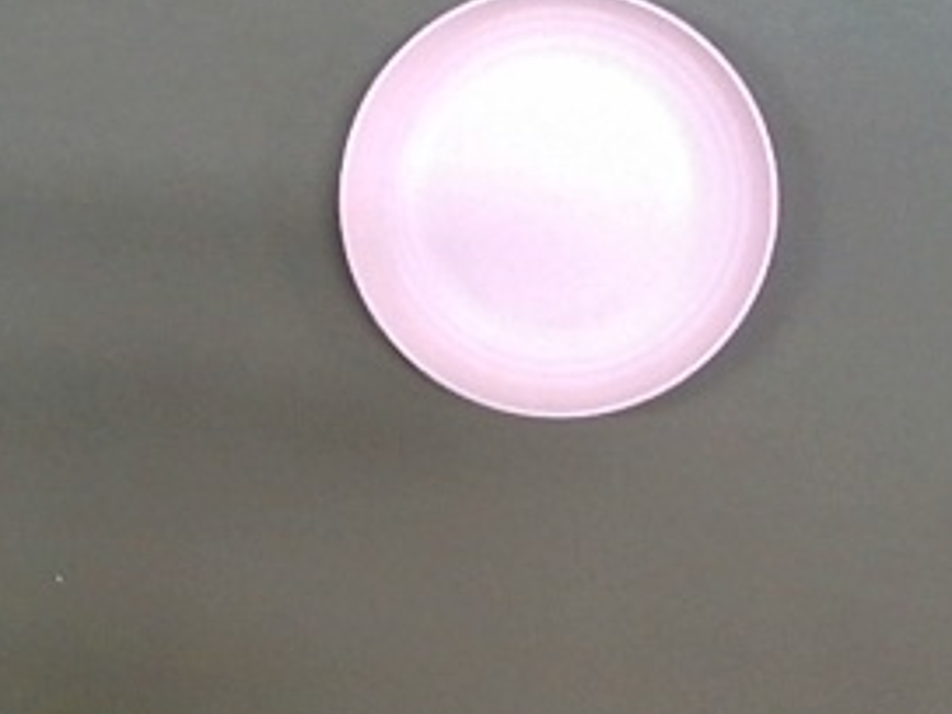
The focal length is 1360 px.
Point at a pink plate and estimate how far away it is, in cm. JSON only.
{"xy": [561, 162], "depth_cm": 61.6}
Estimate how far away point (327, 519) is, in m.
0.658
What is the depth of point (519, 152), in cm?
61.5
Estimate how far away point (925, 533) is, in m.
0.650
